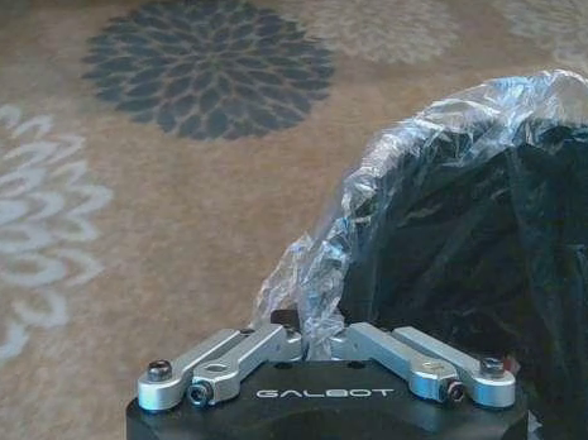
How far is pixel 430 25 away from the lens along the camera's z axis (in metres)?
0.92

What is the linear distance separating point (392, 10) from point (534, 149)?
82.0cm

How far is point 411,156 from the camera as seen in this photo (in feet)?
0.67

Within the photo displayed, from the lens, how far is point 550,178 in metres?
0.22

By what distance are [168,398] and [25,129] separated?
0.60 metres

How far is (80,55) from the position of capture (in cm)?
72.2

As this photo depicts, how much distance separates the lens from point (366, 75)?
0.79 meters

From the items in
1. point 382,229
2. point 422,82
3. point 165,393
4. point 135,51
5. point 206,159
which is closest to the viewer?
point 165,393

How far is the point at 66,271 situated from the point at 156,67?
36.2cm

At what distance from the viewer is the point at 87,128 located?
2.063 feet

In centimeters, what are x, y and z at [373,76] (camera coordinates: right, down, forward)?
(12.7, -23.0, 79.2)

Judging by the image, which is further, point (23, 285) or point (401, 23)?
point (401, 23)

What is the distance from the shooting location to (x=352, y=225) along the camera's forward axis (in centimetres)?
18.5

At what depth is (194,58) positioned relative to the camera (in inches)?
29.74

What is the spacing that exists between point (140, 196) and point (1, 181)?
0.16 m

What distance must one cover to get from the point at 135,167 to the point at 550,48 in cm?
79.3

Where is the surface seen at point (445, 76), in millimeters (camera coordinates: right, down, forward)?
(251, -238, 821)

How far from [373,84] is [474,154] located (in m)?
0.60

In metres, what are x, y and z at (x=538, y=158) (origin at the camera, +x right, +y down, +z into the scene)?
(0.104, -0.026, 0.214)

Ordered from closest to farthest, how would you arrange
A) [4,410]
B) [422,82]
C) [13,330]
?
[4,410] < [13,330] < [422,82]

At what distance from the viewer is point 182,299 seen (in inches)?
19.68

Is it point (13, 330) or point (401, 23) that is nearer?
point (13, 330)

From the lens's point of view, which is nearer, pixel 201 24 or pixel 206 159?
pixel 206 159
